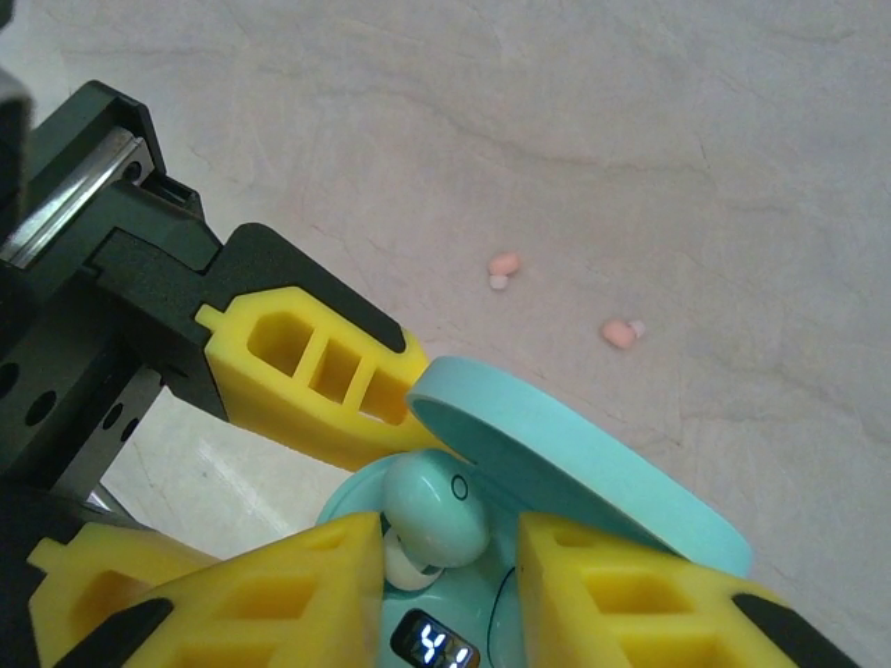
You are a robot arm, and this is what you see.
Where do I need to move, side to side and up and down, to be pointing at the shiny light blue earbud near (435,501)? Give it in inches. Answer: You point straight at the shiny light blue earbud near (435,501) after moving 0.1 inches left and 0.3 inches up.
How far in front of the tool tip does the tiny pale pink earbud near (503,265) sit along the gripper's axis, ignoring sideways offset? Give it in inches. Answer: The axial distance from the jaws to the tiny pale pink earbud near (503,265) is 11.0 inches.
